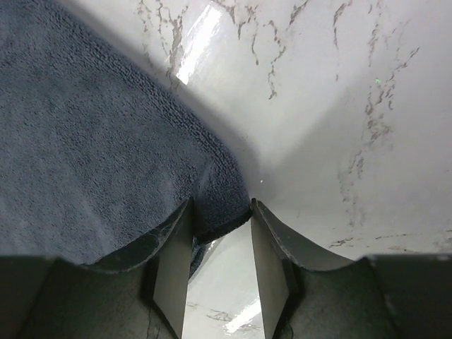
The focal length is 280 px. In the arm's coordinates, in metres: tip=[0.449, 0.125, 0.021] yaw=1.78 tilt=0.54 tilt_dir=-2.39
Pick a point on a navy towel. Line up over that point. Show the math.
Navy towel: at (104, 153)
Where the gripper would land: (221, 208)
Offset right in the image ~ -0.076 m
Offset up in the image ~ 0.021 m
Image right, in the arm's axes = (cos(yaw), sin(yaw)) = (cos(1.78), sin(1.78)) = (-0.208, 0.978)
Image up, in the arm's axes = (-sin(yaw), cos(yaw)) = (-0.978, -0.208)
Move = offset right * image right + offset up * image up = -0.076 * (-0.208, 0.978) + 0.021 * (-0.978, -0.208) = (-0.005, -0.079) m
New position = tip + move = (0.449, 0.125) + (-0.005, -0.079) = (0.444, 0.046) m
Length of the move = sqrt((-0.005)**2 + (-0.079)**2) = 0.079 m
Lined up before the move (within 0.02 m)? 0.079 >= 0.02, so no
